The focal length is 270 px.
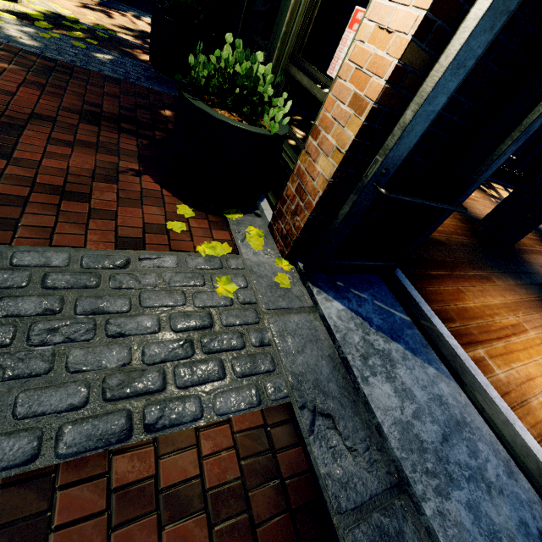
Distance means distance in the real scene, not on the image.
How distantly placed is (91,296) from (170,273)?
0.52 m

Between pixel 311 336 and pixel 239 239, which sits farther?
pixel 239 239

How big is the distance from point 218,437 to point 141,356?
0.61 m

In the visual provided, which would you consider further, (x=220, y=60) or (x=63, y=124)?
(x=63, y=124)

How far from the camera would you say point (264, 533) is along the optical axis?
1239 millimetres

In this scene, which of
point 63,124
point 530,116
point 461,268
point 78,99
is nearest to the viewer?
point 530,116

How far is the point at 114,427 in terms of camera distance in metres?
1.28

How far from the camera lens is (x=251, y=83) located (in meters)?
2.25

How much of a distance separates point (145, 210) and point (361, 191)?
1811 mm

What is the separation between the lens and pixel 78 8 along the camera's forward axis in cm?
598

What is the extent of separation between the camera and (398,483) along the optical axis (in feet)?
5.22

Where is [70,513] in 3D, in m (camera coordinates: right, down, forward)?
(-0.79, 0.95, 1.07)

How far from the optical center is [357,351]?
2088 millimetres

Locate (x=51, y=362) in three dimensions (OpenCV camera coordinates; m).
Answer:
(-1.10, 0.46, 1.36)

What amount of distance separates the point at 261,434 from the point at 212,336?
0.64m

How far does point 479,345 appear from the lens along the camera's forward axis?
2803 millimetres

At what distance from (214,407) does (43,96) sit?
3842 mm

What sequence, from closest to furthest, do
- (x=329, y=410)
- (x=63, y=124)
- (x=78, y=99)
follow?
1. (x=329, y=410)
2. (x=63, y=124)
3. (x=78, y=99)

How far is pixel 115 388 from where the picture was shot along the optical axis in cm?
138

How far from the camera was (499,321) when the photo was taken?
10.9 ft

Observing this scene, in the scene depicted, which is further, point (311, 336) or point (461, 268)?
point (461, 268)

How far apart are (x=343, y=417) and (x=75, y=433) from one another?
146 cm

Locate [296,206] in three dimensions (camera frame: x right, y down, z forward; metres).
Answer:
(0.23, -0.58, 2.42)
